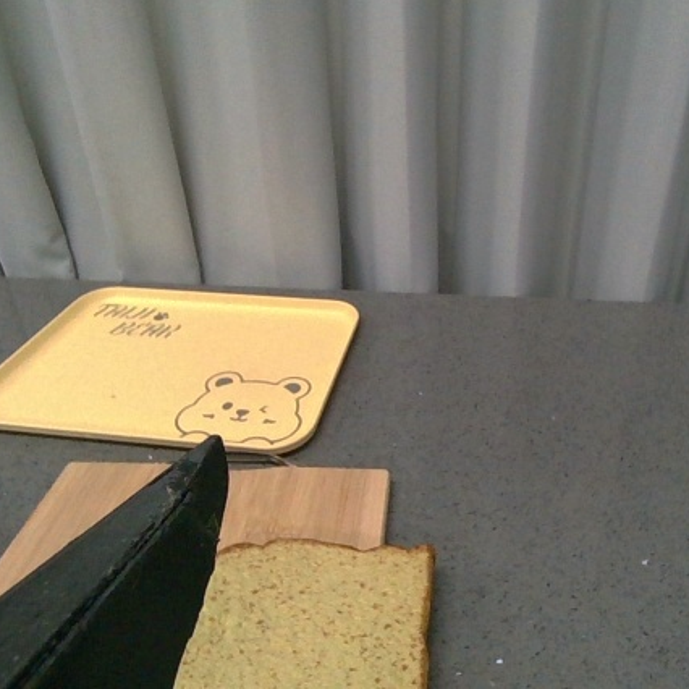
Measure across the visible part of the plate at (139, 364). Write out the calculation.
True span ≈ 30.5 cm
Edges: (8, 358), (334, 378)
Apparent span = √((334 - 8)² + (378 - 358)²) = 327 px
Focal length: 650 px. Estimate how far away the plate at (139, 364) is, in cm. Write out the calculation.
Depth = focal length · true span / apparent span = 650 · 30.5 / 327 = 60.6 cm
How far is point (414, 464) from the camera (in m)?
0.487
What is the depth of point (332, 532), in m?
0.417
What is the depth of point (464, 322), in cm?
67.6
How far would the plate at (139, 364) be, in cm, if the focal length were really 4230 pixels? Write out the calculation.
Depth = focal length · true span / apparent span = 4230 · 30.5 / 327 = 394.5 cm
